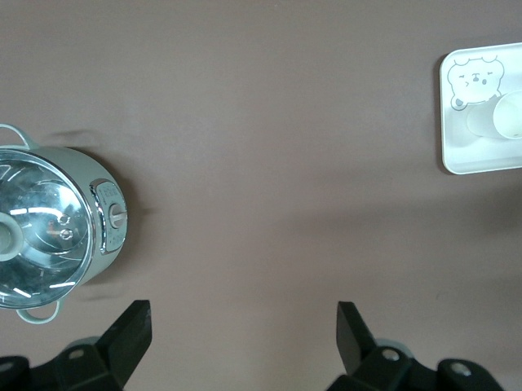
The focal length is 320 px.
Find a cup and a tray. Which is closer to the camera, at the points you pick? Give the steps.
Cup: at (495, 118), depth ~ 49.5 cm
Tray: at (479, 73), depth ~ 56.5 cm
Comparison: 49.5 < 56.5
Closer to the camera: cup
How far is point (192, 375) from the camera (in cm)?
64.3
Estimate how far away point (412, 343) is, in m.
0.640
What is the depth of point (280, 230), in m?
0.604
